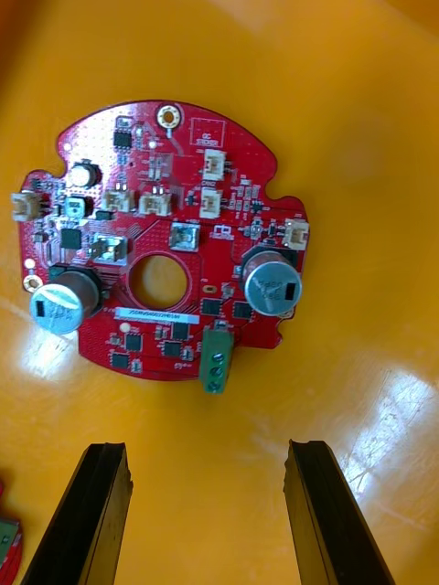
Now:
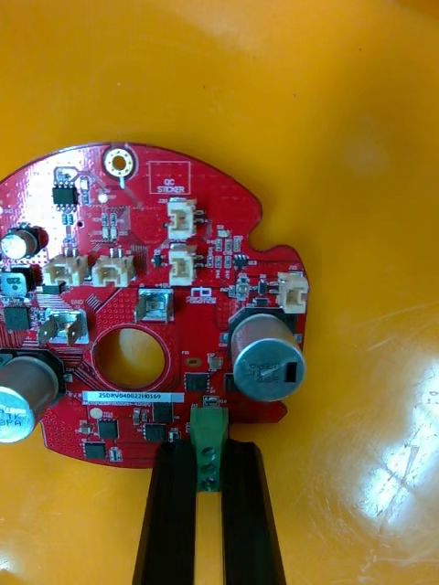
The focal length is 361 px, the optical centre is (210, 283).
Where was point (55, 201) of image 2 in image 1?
[114, 143]
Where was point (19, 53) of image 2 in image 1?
[90, 19]
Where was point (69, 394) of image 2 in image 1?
[105, 309]
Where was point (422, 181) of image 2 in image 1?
[404, 155]
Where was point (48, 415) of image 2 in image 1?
[84, 326]
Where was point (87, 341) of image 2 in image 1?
[125, 263]
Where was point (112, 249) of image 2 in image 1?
[154, 187]
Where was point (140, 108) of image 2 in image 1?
[186, 75]
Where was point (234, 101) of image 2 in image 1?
[262, 77]
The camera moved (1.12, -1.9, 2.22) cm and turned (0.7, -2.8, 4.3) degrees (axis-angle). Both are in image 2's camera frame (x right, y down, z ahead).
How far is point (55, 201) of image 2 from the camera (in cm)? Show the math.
In image 1: (114, 143)
Lens distortion: small
With the camera's turn undone = (114, 143) rotated by (-0.7, 2.8, -4.3) degrees = (123, 157)
Parallax in x = 123 - 55 = 68 px
Pixels from centre = 123 - 210 = -87 px
Depth = (focal length * move right - pixels from centre * move ahead) / parallax = (361 * 1.12 - (-87) * 2.22) / 68 = (404.32 - (-193.14)) / 68 = 597.46 / 68 = 8.8 cm
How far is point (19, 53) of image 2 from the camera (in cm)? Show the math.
In image 1: (90, 19)
Lens distortion: too large to triangulate
Estimated depth ≈ 9.1 cm
